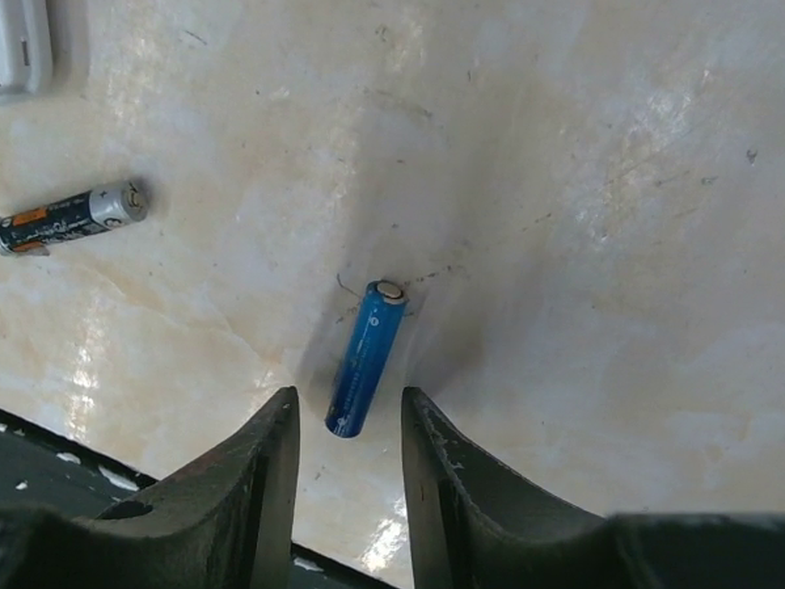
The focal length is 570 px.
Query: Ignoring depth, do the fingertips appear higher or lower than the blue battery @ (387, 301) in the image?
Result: lower
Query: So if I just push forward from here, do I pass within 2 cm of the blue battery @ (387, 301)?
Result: no
